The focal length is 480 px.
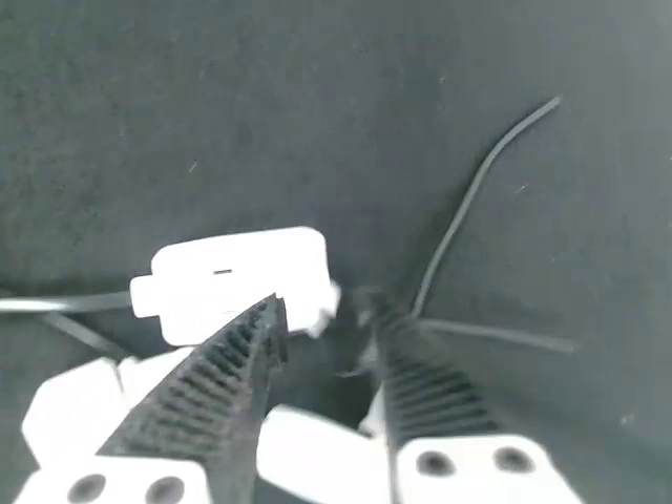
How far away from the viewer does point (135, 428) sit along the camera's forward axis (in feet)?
0.281

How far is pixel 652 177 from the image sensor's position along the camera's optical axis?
23.3cm

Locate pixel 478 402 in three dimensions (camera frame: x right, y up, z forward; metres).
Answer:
(0.028, -0.030, 0.090)

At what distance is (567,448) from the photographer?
0.207 metres

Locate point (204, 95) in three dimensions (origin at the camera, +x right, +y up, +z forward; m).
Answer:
(-0.042, 0.051, 0.162)

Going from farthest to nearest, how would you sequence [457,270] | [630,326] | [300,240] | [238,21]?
[630,326]
[457,270]
[238,21]
[300,240]

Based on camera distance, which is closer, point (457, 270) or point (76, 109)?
point (76, 109)

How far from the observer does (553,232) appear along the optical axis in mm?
210

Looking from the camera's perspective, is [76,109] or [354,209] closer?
[76,109]

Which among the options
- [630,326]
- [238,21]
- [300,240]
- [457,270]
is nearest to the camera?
[300,240]

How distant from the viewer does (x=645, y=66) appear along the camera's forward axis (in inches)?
9.32

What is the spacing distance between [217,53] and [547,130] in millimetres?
144

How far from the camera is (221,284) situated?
0.147 m

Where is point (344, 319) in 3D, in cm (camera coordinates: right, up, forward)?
(0.6, -2.8, 17.7)

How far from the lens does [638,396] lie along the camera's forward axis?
0.224 meters

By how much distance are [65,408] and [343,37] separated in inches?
6.15

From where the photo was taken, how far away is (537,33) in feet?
0.706

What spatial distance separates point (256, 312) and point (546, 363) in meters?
0.145

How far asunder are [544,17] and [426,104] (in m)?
0.078

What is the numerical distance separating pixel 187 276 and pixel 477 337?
0.386ft

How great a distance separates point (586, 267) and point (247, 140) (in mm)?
159

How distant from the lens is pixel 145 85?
0.155 m
